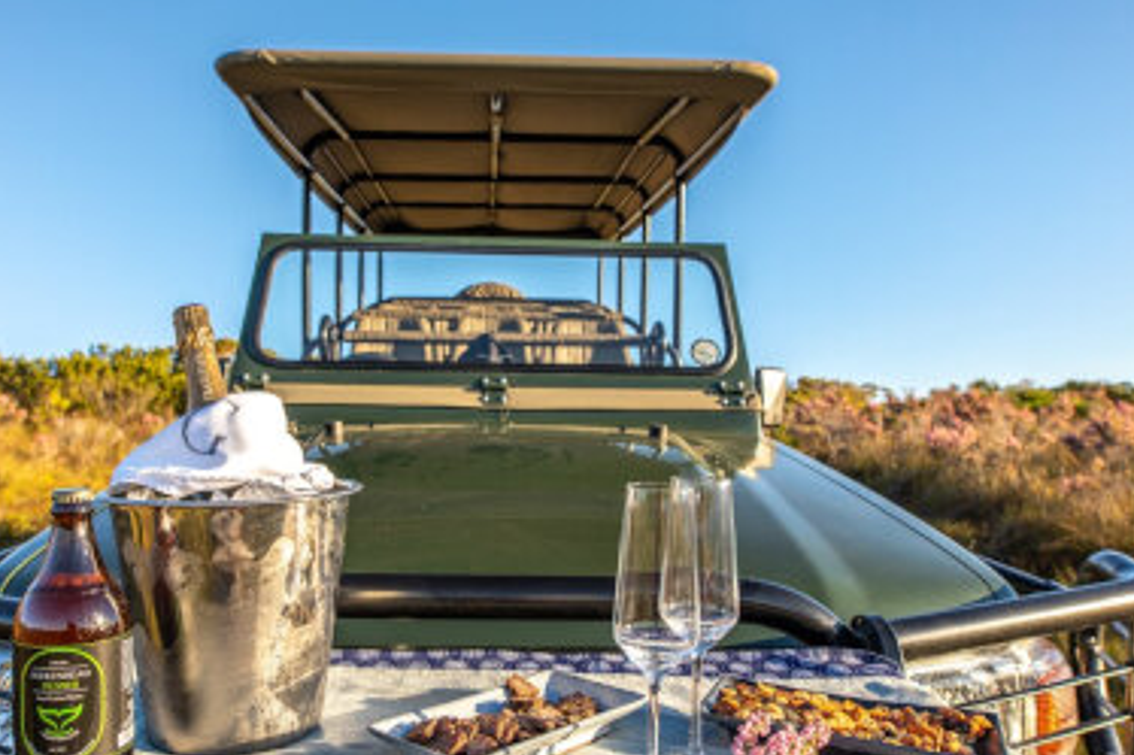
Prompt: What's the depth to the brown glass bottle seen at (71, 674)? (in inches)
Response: 31 in.

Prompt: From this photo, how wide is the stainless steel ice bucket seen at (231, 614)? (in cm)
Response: 18 cm.

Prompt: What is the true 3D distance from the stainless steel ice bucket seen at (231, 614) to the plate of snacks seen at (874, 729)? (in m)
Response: 0.47 m.

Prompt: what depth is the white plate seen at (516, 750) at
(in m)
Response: 0.82 m.

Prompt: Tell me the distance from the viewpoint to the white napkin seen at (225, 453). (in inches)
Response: 34 in.

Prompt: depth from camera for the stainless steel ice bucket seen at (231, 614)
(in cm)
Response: 84 cm.

